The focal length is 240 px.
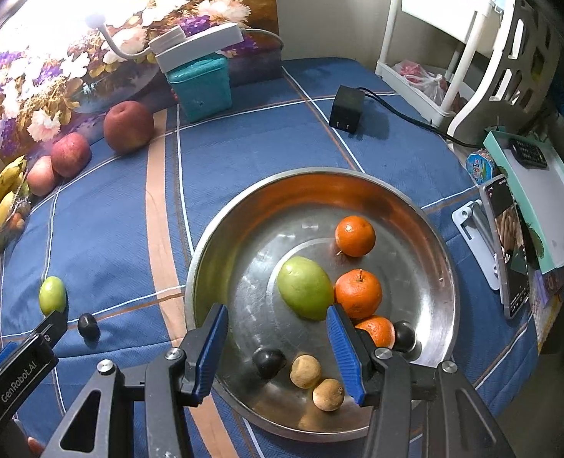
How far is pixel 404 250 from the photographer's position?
212mm

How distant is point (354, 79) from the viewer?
1.206ft

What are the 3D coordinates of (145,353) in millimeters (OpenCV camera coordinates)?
(-126, 113, 169)

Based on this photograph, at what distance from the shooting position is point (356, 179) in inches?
8.48

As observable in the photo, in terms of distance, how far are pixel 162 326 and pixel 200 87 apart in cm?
28.7

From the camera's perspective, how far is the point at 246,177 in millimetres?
251

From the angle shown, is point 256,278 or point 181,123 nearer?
point 256,278

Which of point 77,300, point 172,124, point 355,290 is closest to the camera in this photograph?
point 355,290

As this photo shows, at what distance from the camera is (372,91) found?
1.147 ft

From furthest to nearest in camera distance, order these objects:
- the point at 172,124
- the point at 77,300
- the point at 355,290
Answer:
the point at 172,124 > the point at 77,300 > the point at 355,290

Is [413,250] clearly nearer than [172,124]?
Yes

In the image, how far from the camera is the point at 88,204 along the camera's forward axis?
0.242 m

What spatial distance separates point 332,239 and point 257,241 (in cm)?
7.1

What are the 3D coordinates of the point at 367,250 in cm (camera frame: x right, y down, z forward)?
(7.4, 1.8, 19.4)

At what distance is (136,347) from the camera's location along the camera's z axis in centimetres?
17.1

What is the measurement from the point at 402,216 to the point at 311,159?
120mm

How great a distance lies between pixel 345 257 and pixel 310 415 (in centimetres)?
14.3

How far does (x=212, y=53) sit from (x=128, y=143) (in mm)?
170

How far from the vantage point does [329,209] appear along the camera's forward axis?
0.757ft

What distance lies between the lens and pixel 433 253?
0.623ft

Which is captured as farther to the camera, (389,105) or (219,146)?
(389,105)

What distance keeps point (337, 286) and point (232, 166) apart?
17.3 cm

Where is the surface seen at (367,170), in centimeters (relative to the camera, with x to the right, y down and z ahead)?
(10.1, -7.1, 26.1)
